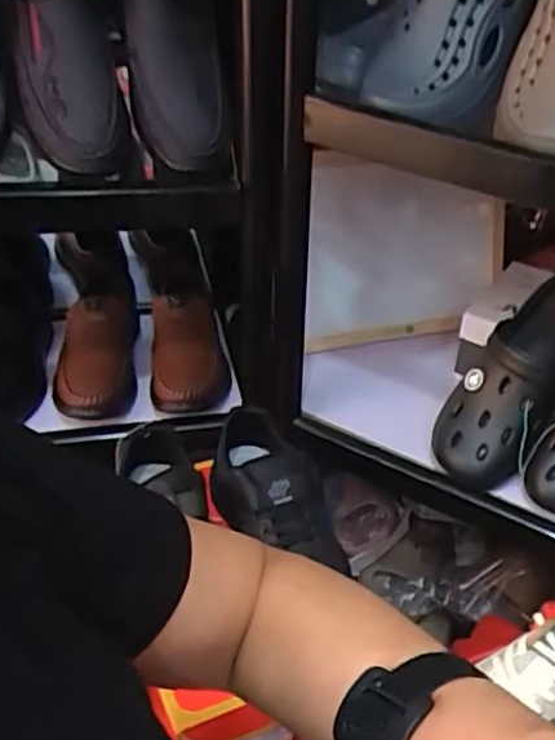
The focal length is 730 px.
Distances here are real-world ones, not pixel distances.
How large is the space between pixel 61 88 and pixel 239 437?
0.36 meters

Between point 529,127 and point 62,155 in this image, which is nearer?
point 529,127

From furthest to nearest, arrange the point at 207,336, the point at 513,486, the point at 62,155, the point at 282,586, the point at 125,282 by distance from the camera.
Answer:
the point at 125,282 > the point at 207,336 > the point at 513,486 > the point at 62,155 > the point at 282,586

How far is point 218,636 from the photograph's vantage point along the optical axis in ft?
1.03

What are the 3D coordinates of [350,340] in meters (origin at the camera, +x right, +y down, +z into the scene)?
(0.103, -0.039, 1.034)

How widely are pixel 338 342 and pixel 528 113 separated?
0.46 meters

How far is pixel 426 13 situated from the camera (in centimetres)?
68.0

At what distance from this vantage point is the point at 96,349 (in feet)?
2.99

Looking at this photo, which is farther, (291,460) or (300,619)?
(291,460)

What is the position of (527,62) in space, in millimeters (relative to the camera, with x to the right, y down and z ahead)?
(212, -256, 643)

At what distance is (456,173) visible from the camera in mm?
628

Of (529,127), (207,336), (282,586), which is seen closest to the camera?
(282,586)

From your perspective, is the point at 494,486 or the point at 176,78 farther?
the point at 494,486

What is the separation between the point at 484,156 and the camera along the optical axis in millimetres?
605

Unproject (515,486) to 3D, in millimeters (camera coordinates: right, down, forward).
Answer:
(272, 132, 807)

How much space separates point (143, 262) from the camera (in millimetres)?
1156

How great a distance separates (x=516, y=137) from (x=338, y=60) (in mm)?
208

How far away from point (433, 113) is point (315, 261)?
0.43 m

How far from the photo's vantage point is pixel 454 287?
1007mm

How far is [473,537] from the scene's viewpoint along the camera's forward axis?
1078mm

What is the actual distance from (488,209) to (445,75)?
0.881 ft

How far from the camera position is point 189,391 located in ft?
2.75

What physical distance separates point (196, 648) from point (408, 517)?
0.81m
